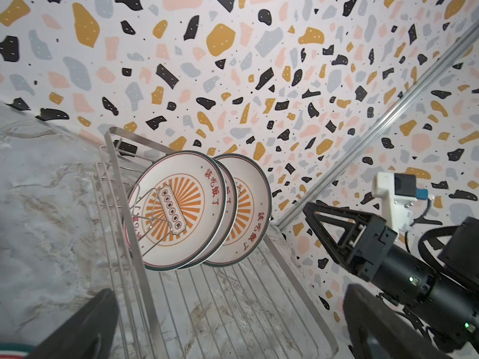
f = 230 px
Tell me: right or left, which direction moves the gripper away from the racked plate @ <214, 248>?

right

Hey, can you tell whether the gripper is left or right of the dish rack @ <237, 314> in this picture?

left

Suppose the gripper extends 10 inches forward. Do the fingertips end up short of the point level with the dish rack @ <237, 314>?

no

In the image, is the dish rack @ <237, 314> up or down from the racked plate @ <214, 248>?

down

